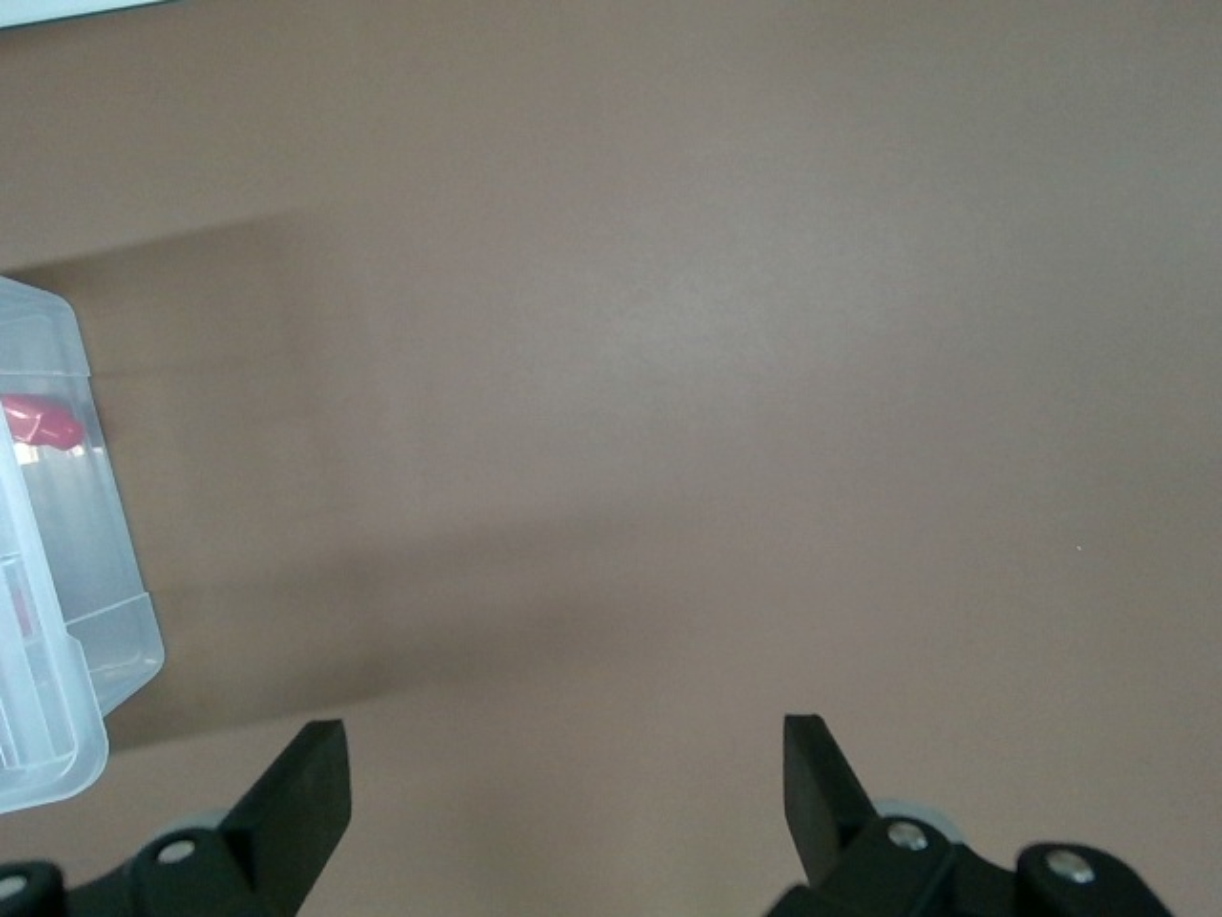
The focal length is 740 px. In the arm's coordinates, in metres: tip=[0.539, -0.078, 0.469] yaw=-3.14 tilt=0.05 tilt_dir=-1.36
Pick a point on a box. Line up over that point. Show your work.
Box: pixel (65, 673)
Spot straight below the gripper: (604, 496)
Offset right in the picture ≈ -0.332 m
Offset up in the picture ≈ -0.087 m
Picture right, in the arm's axes = (cos(yaw), sin(yaw)) = (cos(-3.14), sin(-3.14)) = (-1.000, -0.002)
Picture up, in the arm's axes = (-sin(yaw), cos(yaw)) = (0.002, -1.000)
Move = offset right × picture right + offset up × picture up = -0.332 × (-1.000, -0.002) + (-0.087) × (0.002, -1.000) = (0.332, 0.088) m
New position = tip + move = (0.539, -0.078) + (0.332, 0.088) = (0.871, 0.010) m
Distance to move = √(0.332² + 0.088²) = 0.343 m
Lined up already (within 0.02 m)? 0.343 ≥ 0.02, so no
